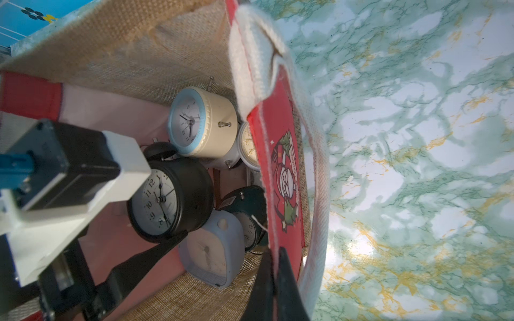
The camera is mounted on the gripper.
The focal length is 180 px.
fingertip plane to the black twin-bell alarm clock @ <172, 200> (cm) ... 8.4
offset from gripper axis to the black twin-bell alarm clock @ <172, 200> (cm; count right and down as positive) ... -9.5, 3.1
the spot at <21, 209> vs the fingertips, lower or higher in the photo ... higher
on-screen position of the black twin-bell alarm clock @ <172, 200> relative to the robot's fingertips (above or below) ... above
